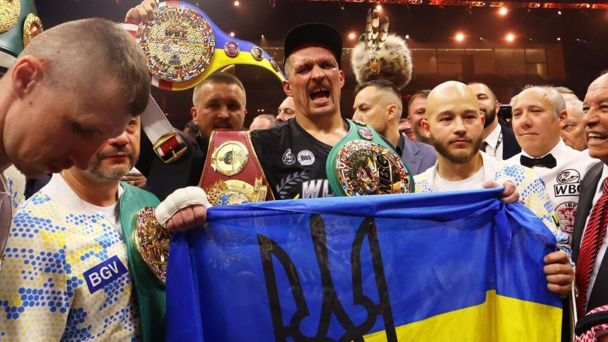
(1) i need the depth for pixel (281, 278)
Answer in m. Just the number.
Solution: 1.65
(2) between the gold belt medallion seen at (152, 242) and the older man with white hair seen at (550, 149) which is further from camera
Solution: older man with white hair
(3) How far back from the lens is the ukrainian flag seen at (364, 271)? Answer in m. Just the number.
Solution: 1.68
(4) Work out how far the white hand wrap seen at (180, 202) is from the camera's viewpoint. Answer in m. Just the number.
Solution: 1.59
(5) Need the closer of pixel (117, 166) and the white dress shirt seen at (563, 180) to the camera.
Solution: pixel (117, 166)
